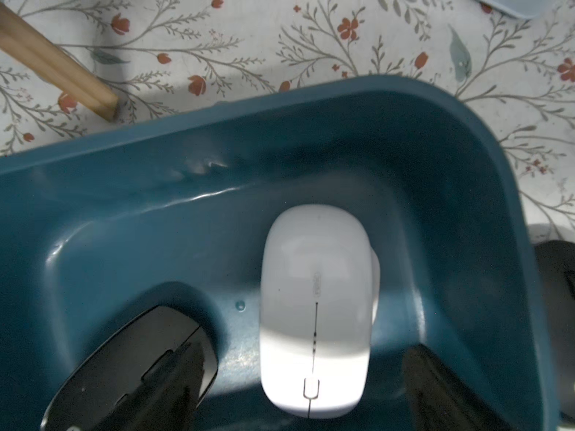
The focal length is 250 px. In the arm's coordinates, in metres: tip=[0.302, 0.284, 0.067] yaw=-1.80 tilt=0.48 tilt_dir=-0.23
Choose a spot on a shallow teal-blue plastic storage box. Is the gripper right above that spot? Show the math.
Shallow teal-blue plastic storage box: at (112, 224)
Going straight down, the gripper lands at: (307, 330)
Gap right in the picture: about -0.117 m
Gap up in the picture: about 0.047 m
Picture right, in the arm's axes = (cos(yaw), sin(yaw)) = (cos(-1.80), sin(-1.80)) = (-0.227, -0.974)
Picture up, in the arm's axes = (-sin(yaw), cos(yaw)) = (0.974, -0.227)
Move = gap right * picture right + gap up * picture up = -0.117 * (-0.227, -0.974) + 0.047 * (0.974, -0.227) = (0.072, 0.103) m
Target = tip + move = (0.302, 0.284) + (0.072, 0.103) = (0.374, 0.387) m
Length of the move = sqrt(0.072^2 + 0.103^2) = 0.126 m
Lined up (within 0.02 m)? 0.126 >= 0.02, so no
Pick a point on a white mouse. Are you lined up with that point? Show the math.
White mouse: at (320, 282)
Going straight down, the gripper lands at: (307, 330)
Gap right in the picture: about 0.006 m
Gap up in the picture: about 0.022 m
Picture right, in the arm's axes = (cos(yaw), sin(yaw)) = (cos(-1.80), sin(-1.80)) = (-0.227, -0.974)
Picture up, in the arm's axes = (-sin(yaw), cos(yaw)) = (0.974, -0.227)
Move = gap right * picture right + gap up * picture up = 0.006 * (-0.227, -0.974) + 0.022 * (0.974, -0.227) = (0.020, -0.011) m
Target = tip + move = (0.302, 0.284) + (0.020, -0.011) = (0.322, 0.273) m
Length of the move = sqrt(0.020^2 + (-0.011)^2) = 0.023 m
Lined up (within 0.02 m)? 0.023 >= 0.02, so no
